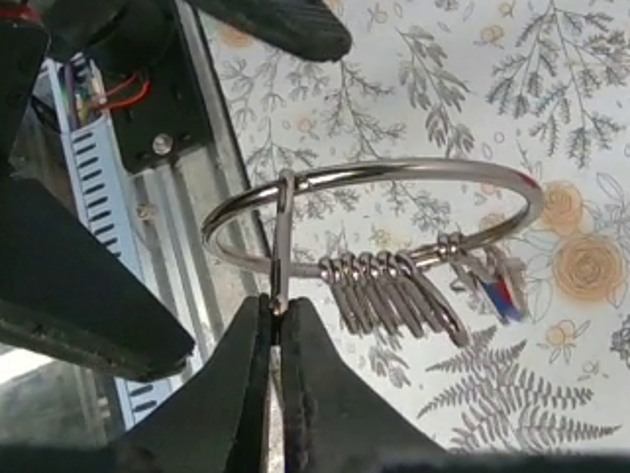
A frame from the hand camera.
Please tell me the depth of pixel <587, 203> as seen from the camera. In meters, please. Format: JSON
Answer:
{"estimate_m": 0.460}
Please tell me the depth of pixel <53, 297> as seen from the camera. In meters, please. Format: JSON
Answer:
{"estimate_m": 0.157}
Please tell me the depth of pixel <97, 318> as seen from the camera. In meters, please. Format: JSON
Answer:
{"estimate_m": 0.158}
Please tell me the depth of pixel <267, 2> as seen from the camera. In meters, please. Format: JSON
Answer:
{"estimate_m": 0.119}
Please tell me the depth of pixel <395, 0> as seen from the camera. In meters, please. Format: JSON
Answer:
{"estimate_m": 0.520}
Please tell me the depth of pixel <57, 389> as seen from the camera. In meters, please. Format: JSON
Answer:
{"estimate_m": 0.548}
